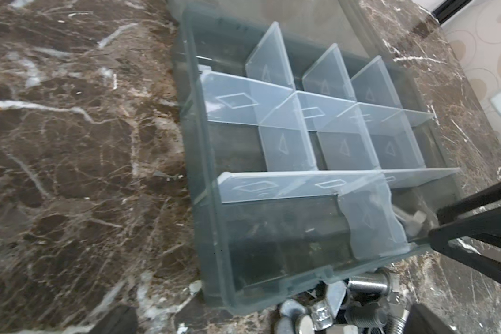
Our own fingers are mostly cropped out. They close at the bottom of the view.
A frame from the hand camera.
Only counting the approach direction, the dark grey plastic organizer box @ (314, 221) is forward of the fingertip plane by 14.8 cm.
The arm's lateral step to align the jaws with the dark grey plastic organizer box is 4.3 cm right.
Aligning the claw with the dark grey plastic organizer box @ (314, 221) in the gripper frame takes 4.3 cm right and 8.0 cm down.
